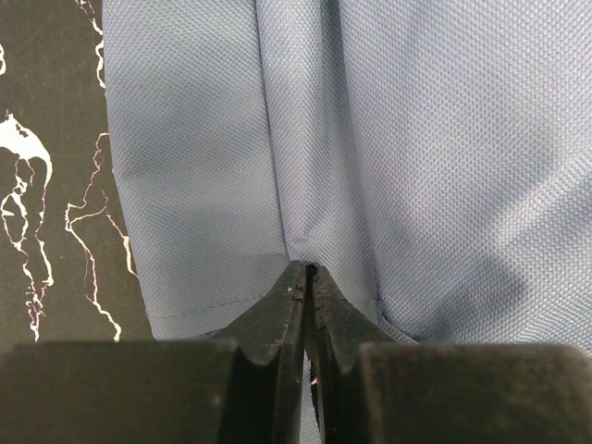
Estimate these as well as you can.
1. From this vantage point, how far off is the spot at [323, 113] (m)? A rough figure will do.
0.12 m.
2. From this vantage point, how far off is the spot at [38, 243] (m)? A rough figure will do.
0.19 m.
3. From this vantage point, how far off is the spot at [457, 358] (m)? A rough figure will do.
0.03 m.
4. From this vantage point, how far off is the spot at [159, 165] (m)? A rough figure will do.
0.14 m.
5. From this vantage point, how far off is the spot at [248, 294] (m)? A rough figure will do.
0.16 m.
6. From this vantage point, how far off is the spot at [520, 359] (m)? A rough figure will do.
0.03 m.
